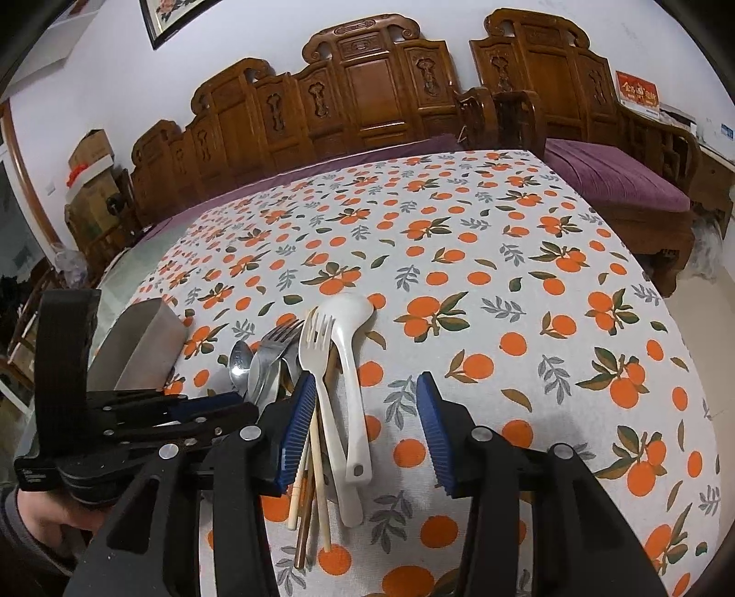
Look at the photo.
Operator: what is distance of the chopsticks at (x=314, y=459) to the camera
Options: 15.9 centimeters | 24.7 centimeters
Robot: 15.9 centimeters
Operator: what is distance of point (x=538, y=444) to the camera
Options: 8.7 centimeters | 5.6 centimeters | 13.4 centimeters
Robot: 13.4 centimeters
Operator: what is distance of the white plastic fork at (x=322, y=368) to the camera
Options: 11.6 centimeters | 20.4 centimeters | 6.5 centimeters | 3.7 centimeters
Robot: 20.4 centimeters
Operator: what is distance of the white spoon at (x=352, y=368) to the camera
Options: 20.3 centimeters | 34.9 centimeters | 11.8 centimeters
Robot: 20.3 centimeters
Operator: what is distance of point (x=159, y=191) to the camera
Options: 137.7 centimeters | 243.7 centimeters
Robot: 137.7 centimeters
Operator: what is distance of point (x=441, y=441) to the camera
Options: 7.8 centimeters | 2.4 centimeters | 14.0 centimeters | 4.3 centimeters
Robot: 7.8 centimeters
